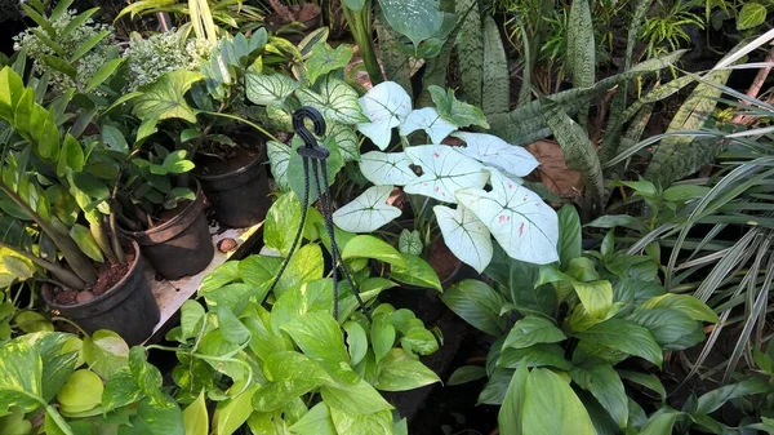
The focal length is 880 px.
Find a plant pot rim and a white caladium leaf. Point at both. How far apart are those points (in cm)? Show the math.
Plant pot rim: at (103, 294), depth ≈ 159.7 cm
White caladium leaf: at (515, 218), depth ≈ 147.4 cm
Gap in the image plane ≈ 74.5 cm
Depth gap = 159.7 − 147.4 = 12.3 cm
Straight-line distance = √(gap in the image plane² + depth gap²) = √(74.5² + 12.3²) = 75.5 cm
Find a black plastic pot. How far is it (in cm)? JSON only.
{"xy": [118, 306], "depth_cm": 163.9}
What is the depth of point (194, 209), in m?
1.741
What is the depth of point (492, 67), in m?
1.848
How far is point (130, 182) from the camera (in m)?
1.637
